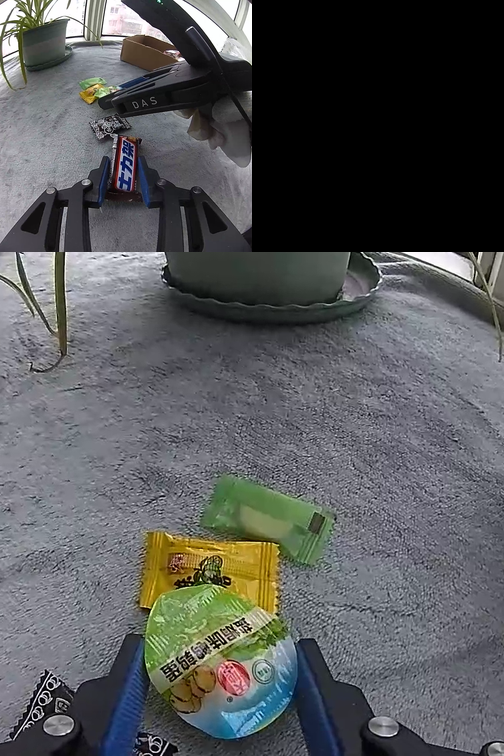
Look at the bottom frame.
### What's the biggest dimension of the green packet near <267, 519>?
4.8 centimeters

